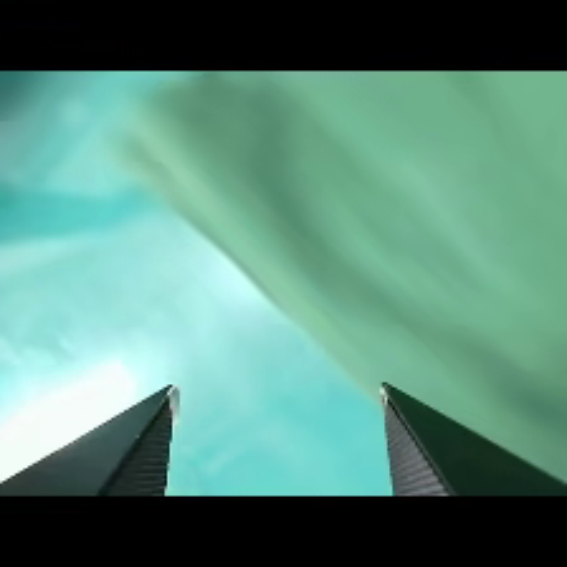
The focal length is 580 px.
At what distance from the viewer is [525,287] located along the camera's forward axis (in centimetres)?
25.2

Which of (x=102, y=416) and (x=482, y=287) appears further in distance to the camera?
(x=102, y=416)

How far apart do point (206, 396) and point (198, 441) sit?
0.031 m

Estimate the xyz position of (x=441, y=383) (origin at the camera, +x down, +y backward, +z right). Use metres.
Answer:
(0.033, -0.276, 0.093)

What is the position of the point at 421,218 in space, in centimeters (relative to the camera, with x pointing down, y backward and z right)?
(-4.4, -26.5, 8.0)

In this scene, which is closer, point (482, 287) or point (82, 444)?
point (82, 444)

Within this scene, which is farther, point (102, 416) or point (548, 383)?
point (102, 416)

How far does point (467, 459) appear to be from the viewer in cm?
12.2

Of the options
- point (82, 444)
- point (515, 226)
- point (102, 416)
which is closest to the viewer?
point (82, 444)

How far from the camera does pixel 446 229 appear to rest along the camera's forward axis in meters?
0.261

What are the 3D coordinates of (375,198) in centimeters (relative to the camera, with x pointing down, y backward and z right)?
(-5.5, -27.2, 6.1)

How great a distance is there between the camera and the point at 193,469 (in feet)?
1.170

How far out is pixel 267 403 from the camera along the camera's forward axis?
324mm

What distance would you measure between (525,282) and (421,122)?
0.273ft

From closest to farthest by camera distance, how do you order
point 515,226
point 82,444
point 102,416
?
point 82,444 < point 515,226 < point 102,416

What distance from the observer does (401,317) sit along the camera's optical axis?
0.915 ft

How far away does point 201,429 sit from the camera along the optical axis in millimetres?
348

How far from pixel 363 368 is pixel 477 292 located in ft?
0.217

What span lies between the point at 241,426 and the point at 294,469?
0.039 metres

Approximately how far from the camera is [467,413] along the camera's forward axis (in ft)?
0.894

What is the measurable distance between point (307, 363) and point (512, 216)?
121mm

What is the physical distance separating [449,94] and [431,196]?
0.043 meters

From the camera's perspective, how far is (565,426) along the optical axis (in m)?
0.254
